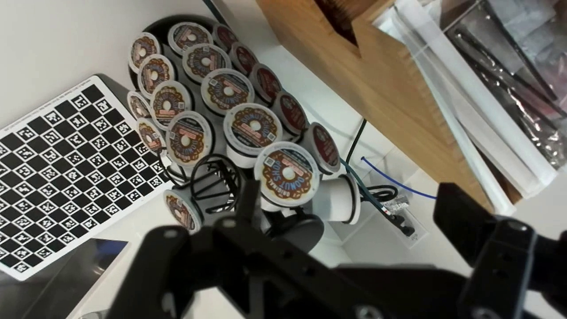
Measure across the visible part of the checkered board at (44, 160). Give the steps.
Physical size: about 20.4 cm
Endpoints: (19, 120), (92, 235)
Apparent size = sqrt((92 - 19)^2 + (235 - 120)^2) = 136 px
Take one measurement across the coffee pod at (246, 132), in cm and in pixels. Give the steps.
Physical size: about 5.4 cm
Endpoints: (226, 152), (270, 110)
Apparent size = sqrt((270 - 226)^2 + (152 - 110)^2) = 61 px
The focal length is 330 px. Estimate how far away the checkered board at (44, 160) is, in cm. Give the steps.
Distance from the camera = focal length * physical size / apparent size = 330 * 20.4 / 136 = 49.5 cm
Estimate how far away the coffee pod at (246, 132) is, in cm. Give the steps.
Distance from the camera = focal length * physical size / apparent size = 330 * 5.4 / 61 = 29.2 cm
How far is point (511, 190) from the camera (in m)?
0.301
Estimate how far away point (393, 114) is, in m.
0.307
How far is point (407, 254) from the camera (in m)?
0.892
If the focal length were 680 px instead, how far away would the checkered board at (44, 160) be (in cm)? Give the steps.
Distance from the camera = focal length * physical size / apparent size = 680 * 20.4 / 136 = 102.0 cm
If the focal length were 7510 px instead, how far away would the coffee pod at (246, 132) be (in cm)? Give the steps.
Distance from the camera = focal length * physical size / apparent size = 7510 * 5.4 / 61 = 664.8 cm
